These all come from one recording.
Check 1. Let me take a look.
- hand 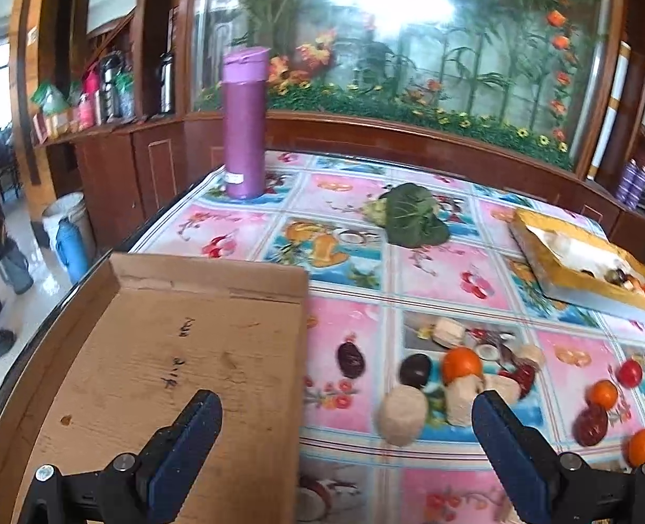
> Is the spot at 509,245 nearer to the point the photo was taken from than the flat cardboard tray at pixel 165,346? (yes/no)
No
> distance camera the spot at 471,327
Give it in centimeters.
From the viewpoint of this photo, the spot at 471,327 is 28 cm away.
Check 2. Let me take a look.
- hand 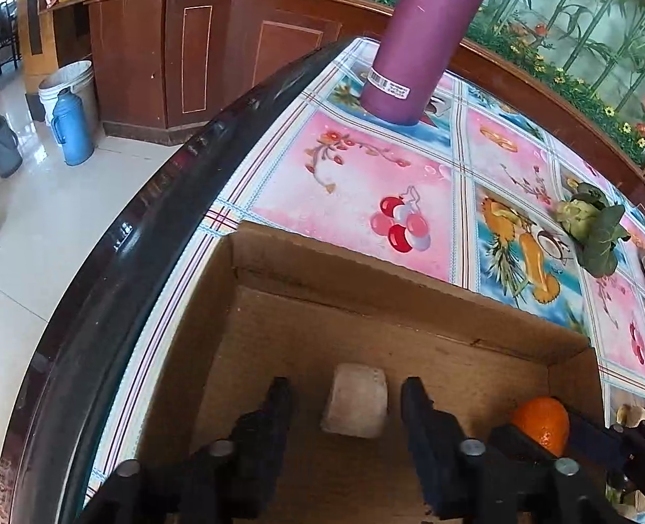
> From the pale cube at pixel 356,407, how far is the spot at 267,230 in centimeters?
The distance of the pale cube at pixel 356,407 from the spot at 267,230 is about 7 cm.
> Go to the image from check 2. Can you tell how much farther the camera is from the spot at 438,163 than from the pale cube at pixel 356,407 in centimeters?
The depth offset of the spot at 438,163 relative to the pale cube at pixel 356,407 is 15 cm.
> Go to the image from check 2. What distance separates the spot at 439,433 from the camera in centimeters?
The spot at 439,433 lies at roughly 8 cm from the camera.
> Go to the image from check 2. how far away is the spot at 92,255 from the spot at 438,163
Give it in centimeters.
distance from the spot at 438,163 to the spot at 92,255 is roughly 26 cm
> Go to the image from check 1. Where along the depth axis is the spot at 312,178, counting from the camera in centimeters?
The range from the camera to the spot at 312,178 is 53 cm.
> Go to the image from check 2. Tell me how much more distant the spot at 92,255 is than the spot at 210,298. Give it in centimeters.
From the camera, the spot at 92,255 is more distant than the spot at 210,298 by 3 cm.
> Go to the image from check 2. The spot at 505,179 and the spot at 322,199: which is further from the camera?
Depth comparison of the spot at 505,179 and the spot at 322,199: the farther is the spot at 505,179.
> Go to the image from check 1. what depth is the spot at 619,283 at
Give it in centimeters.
Relative to the camera, the spot at 619,283 sits at a depth of 35 cm.
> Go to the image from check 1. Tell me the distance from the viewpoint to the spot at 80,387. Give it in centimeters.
The spot at 80,387 lies at roughly 19 cm from the camera.
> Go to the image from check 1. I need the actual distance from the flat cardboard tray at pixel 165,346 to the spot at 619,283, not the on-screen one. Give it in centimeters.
The spot at 619,283 lies at a distance from the flat cardboard tray at pixel 165,346 of about 61 cm.
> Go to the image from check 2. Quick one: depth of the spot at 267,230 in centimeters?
Looking through the camera, the spot at 267,230 is about 12 cm away.
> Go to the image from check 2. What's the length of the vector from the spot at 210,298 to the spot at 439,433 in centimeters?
The 3D distance between the spot at 210,298 and the spot at 439,433 comes to 9 cm.
